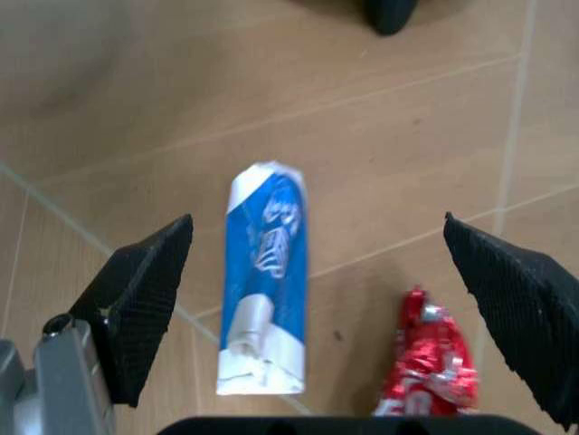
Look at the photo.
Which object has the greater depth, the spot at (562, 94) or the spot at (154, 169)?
Comparing the spot at (154, 169) and the spot at (562, 94), the more distant object is the spot at (562, 94).

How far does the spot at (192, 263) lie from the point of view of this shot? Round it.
From where the picture was taken, the spot at (192, 263) is about 26 centimeters away.

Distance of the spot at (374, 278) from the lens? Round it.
The z-distance from the camera to the spot at (374, 278) is 26 centimeters.

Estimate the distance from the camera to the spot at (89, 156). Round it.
Along the camera's viewing axis, the spot at (89, 156) is 31 centimeters out.

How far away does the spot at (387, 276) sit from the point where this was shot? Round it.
The distance from the camera to the spot at (387, 276) comes out to 26 centimeters.

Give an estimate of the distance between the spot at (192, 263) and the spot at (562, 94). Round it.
The estimated distance from the spot at (562, 94) to the spot at (192, 263) is 44 centimeters.

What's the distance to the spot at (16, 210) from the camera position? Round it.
The photo places the spot at (16, 210) at a depth of 28 centimeters.

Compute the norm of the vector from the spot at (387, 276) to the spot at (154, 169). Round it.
The spot at (154, 169) lies at a distance from the spot at (387, 276) of about 24 centimeters.

